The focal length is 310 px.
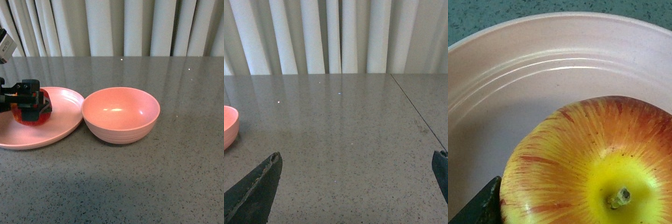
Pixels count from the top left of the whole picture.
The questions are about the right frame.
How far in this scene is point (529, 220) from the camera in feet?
0.251

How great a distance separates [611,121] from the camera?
87mm

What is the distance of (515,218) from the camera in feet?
0.259

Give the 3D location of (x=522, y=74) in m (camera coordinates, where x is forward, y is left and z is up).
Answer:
(0.161, 0.019, 0.019)

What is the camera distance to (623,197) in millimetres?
79

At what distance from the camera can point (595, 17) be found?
163 mm

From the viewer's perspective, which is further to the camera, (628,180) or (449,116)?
(449,116)

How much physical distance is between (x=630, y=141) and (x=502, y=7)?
0.497ft

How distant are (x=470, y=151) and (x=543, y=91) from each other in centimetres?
4.8

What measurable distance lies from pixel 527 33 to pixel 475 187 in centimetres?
8.0

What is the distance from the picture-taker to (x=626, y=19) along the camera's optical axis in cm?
16.2

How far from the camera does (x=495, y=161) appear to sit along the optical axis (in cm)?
14.7

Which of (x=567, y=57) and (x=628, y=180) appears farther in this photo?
(x=567, y=57)

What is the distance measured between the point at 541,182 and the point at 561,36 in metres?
0.103

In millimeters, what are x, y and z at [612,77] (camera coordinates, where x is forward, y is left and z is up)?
(167, -29, 19)

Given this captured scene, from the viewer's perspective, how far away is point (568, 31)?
0.536 feet

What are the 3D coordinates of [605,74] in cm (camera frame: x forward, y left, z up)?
(16.7, -2.5, 2.1)

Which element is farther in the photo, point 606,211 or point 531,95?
point 531,95

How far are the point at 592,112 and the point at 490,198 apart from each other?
0.122 feet

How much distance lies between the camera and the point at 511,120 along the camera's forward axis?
15.6 cm
